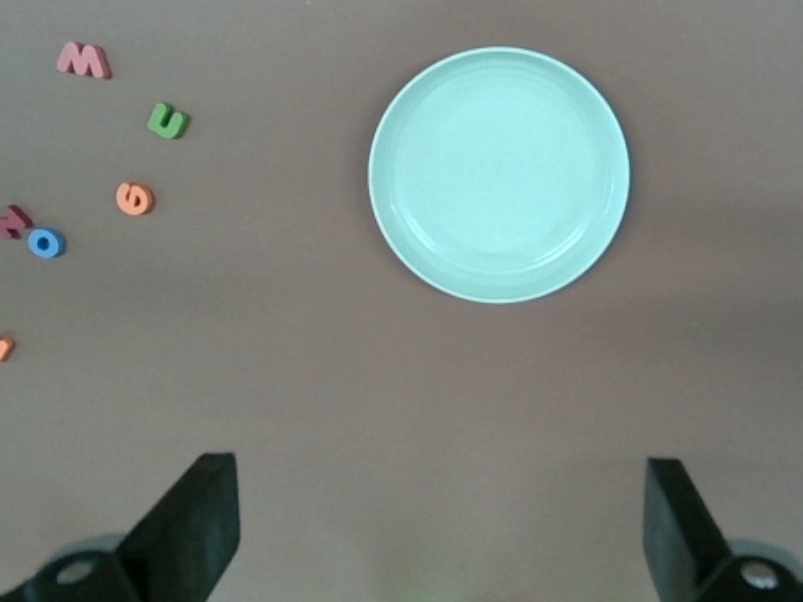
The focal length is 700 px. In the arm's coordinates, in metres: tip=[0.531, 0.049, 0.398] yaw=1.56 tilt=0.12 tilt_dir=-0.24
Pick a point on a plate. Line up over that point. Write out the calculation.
Plate: pixel (499, 154)
Where the gripper would land: (489, 179)
Error right in the picture ≈ 0.008 m
Error up in the picture ≈ 0.019 m
Picture right, in the arm's axes = (cos(yaw), sin(yaw)) = (cos(1.56), sin(1.56)) = (0.011, 1.000)
Picture up, in the arm's axes = (-sin(yaw), cos(yaw)) = (-1.000, 0.011)
Move = error right × picture right + error up × picture up = 0.008 × (0.011, 1.000) + 0.019 × (-1.000, 0.011) = (-0.019, 0.008) m
Target = tip + move = (0.531, 0.049) + (-0.019, 0.008) = (0.512, 0.057) m
Length of the move = √((-0.019)² + 0.008²) = 0.021 m
Already lined up (within 0.02 m)? 0.021 ≥ 0.02, so no
